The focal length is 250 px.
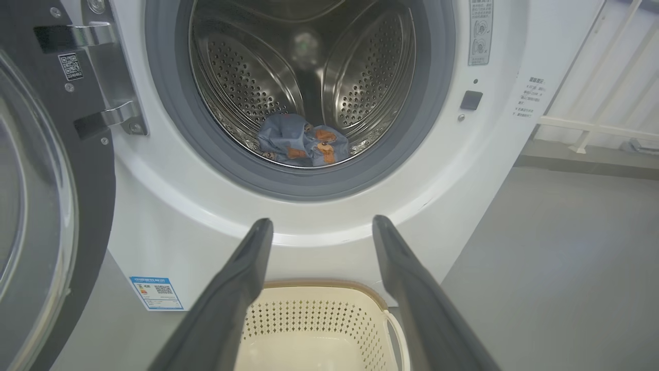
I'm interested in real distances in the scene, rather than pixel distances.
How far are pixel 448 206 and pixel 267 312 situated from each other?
1.094 feet

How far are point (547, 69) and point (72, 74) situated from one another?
44.1 cm

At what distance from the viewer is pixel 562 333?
0.493m

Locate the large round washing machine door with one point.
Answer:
[46,196]

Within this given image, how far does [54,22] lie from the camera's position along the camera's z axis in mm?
173

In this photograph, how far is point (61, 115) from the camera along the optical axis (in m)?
0.188

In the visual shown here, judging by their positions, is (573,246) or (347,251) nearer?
(347,251)

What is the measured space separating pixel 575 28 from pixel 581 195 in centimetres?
104.5

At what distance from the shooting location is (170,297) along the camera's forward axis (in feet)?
1.385

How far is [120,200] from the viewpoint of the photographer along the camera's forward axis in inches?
12.04

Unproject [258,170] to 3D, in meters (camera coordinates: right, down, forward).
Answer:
(-0.095, -0.012, 0.343)

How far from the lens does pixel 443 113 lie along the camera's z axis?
29.6 centimetres

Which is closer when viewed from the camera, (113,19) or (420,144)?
(113,19)

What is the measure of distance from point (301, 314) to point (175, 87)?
39.0cm

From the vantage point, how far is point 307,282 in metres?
0.414

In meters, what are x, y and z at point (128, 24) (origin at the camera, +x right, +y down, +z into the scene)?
(-0.181, -0.140, 0.220)

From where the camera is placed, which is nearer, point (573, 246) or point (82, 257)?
point (82, 257)

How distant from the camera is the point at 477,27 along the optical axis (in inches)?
9.65
